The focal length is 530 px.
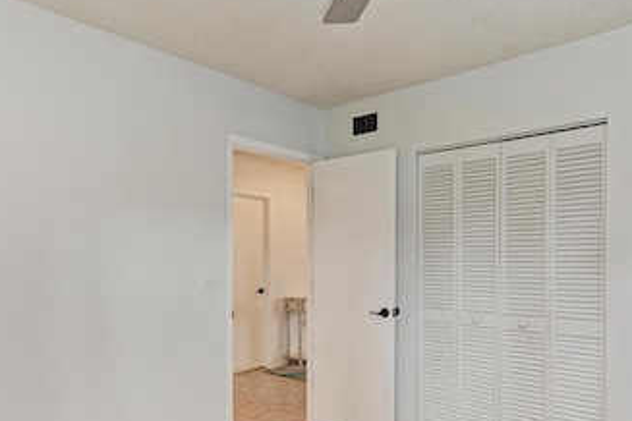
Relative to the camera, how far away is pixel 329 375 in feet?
11.9

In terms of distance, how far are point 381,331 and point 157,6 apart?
217cm

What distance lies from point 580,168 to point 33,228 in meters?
2.63

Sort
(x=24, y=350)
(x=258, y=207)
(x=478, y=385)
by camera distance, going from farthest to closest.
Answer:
(x=258, y=207)
(x=478, y=385)
(x=24, y=350)

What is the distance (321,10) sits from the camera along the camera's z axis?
2.45 meters

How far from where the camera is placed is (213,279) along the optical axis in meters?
3.15

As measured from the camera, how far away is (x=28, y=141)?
2.53 m

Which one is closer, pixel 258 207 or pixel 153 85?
pixel 153 85

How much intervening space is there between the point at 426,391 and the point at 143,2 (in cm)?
259

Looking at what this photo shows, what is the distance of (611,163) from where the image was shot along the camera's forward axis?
2.43 m

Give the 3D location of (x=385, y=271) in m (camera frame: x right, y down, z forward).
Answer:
(0.46, 0.40, 3.33)

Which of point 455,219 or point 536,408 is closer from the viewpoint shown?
point 536,408

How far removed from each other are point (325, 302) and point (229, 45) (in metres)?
1.77

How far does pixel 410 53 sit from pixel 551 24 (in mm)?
730

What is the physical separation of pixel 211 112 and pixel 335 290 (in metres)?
1.40

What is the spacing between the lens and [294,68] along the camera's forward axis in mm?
3154

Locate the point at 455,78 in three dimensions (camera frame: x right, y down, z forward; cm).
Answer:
(86, -79, 317)

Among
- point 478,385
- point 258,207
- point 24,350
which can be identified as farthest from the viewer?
point 258,207

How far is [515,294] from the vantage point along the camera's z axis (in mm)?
2805

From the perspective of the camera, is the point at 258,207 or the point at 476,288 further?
the point at 258,207

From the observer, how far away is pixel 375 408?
10.8 feet

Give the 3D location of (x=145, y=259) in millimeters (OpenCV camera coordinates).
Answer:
(-869, 272, 2869)

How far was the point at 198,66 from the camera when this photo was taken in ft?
10.5
